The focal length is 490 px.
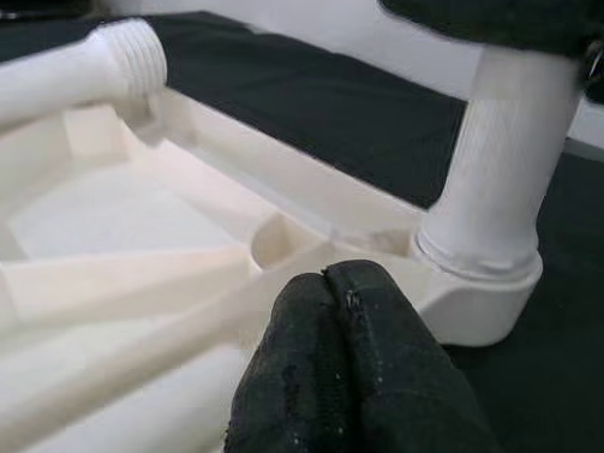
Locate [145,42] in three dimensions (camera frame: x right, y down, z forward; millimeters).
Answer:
(-108, -127, 342)

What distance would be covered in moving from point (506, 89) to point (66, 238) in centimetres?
21.7

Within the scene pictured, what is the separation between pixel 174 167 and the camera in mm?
309

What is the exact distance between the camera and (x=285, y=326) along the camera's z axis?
0.235 ft

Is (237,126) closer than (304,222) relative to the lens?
No

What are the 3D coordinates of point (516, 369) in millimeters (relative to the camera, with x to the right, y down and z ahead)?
(92, 61, 208)

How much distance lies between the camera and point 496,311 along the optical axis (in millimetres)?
201

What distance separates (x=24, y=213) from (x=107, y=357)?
0.147m

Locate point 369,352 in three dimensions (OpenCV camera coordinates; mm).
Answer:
(9, 17, 66)

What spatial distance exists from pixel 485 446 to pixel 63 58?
354mm

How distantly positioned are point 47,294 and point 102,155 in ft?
0.503

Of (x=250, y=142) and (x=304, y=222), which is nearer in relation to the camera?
(x=304, y=222)

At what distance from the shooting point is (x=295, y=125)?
1.363 feet

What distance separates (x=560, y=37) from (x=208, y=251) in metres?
0.150

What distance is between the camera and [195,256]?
0.211m

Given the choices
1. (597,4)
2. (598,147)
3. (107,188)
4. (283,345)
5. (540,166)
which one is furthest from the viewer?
(598,147)

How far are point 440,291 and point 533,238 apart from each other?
48 millimetres

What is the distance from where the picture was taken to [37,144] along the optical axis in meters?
0.310

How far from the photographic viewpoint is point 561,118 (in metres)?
0.170

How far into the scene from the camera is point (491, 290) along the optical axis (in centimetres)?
19.6

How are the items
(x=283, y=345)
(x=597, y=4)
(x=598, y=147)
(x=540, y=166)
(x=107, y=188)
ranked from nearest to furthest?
(x=283, y=345), (x=597, y=4), (x=540, y=166), (x=107, y=188), (x=598, y=147)

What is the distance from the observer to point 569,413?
0.192 meters
